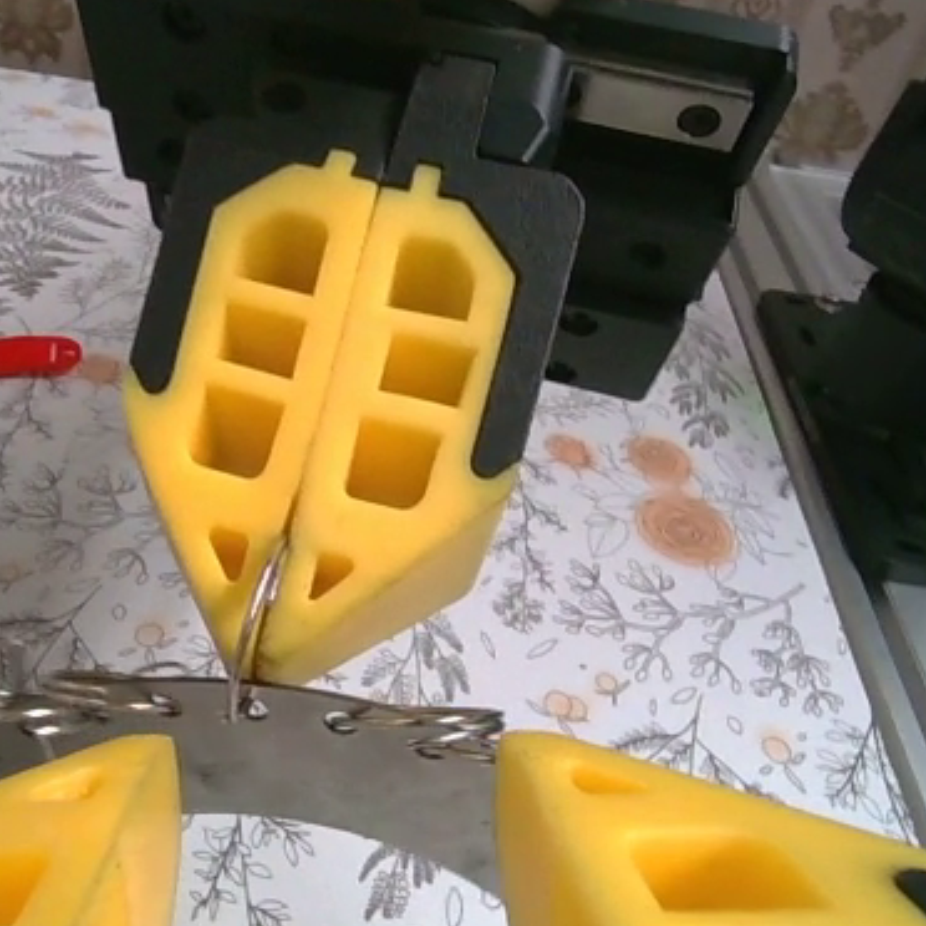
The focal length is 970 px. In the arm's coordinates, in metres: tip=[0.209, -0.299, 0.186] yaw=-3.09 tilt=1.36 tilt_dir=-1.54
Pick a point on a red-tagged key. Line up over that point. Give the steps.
Red-tagged key: at (26, 354)
Where the gripper would land: below the picture
Gap right in the picture ≈ -0.116 m
Gap up in the picture ≈ 0.287 m
Picture right, in the arm's axes = (cos(yaw), sin(yaw)) = (cos(-3.09), sin(-3.09)) = (-0.999, -0.052)
Picture up, in the arm's axes = (-sin(yaw), cos(yaw)) = (0.052, -0.999)
Move = gap right × picture right + gap up × picture up = -0.116 × (-0.999, -0.052) + 0.287 × (0.052, -0.999) = (0.131, -0.281) m
Goal = tip + move = (0.209, -0.299) + (0.131, -0.281) = (0.340, -0.580) m
Distance to move = √(0.131² + (-0.281)²) = 0.310 m
Lined up to begin with (within 0.02 m)? 0.310 ≥ 0.02, so no
